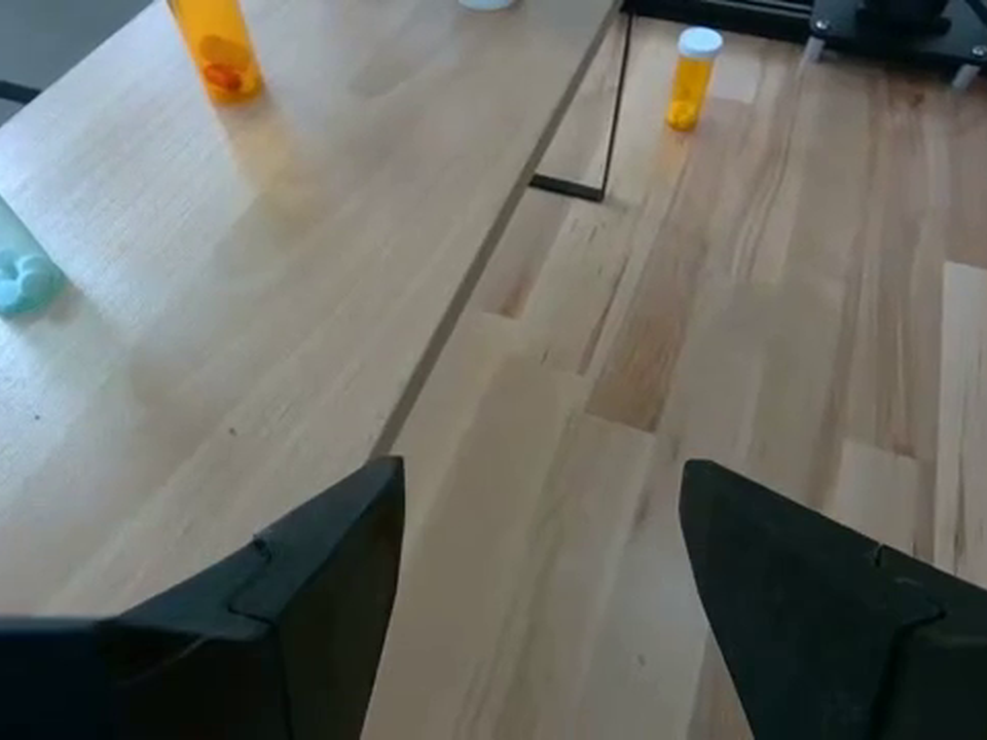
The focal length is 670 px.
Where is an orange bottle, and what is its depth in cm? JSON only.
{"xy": [218, 60], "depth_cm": 24.5}
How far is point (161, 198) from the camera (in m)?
0.225
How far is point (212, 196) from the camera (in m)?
0.225
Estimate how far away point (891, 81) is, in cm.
48.4
